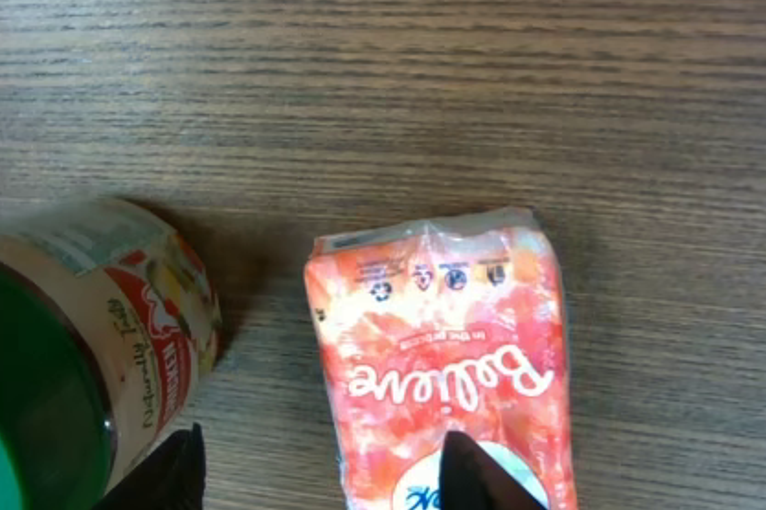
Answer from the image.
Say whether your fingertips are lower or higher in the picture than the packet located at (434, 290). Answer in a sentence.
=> In the picture, the fingertips appear lower than the packet located at (434, 290).
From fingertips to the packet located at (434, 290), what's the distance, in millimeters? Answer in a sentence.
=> Distance is 46 mm.
